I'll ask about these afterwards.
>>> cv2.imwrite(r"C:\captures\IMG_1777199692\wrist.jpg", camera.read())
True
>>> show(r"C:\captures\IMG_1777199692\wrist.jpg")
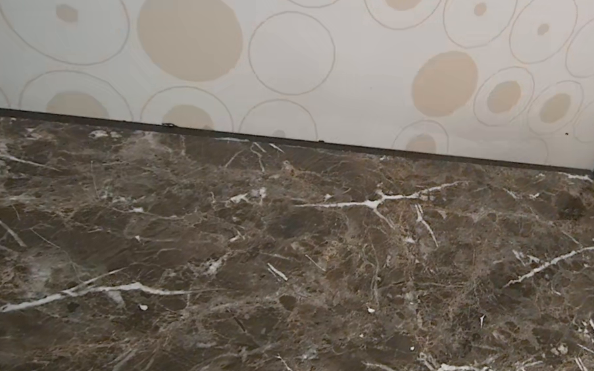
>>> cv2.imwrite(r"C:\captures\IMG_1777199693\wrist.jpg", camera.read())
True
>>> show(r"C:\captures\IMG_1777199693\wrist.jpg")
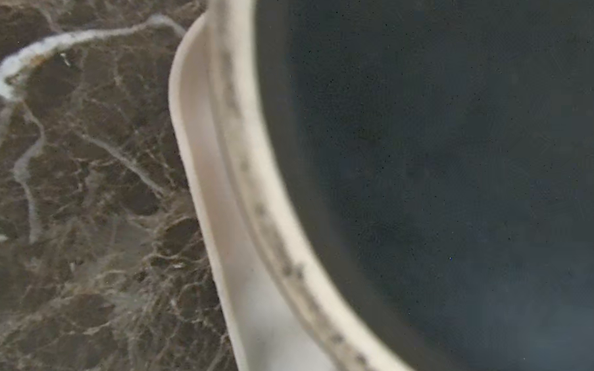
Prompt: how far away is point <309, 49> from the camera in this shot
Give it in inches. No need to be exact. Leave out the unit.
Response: 2

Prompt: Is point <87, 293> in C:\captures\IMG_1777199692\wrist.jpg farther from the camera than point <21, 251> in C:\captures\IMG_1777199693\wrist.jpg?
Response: Yes

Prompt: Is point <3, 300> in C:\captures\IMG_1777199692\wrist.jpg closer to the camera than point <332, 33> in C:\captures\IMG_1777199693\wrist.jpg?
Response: No

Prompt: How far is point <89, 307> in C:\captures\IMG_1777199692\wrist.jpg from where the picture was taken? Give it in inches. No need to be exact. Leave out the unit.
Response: 17

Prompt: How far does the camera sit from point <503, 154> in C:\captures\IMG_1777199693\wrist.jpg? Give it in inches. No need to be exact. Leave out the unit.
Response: 2

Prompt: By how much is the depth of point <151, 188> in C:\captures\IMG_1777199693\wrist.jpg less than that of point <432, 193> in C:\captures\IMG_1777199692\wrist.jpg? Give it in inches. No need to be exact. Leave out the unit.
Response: 17

